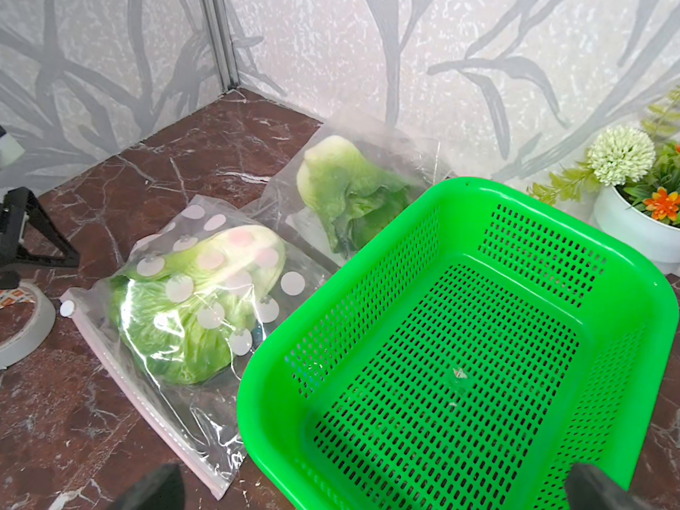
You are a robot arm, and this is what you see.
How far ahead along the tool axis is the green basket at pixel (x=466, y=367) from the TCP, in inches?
10.4
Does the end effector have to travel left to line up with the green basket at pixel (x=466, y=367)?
No.
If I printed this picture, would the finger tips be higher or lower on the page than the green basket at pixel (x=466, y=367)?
Lower.
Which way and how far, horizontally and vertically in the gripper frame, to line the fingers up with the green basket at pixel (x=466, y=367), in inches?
right by 3.9, down by 7.7
